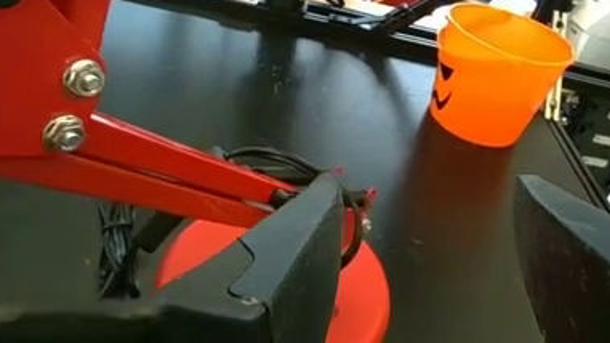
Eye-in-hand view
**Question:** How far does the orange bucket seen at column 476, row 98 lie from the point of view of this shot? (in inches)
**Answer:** 21.3 in or so.

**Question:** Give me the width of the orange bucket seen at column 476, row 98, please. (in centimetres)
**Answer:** Somewhere near 12.4 cm.

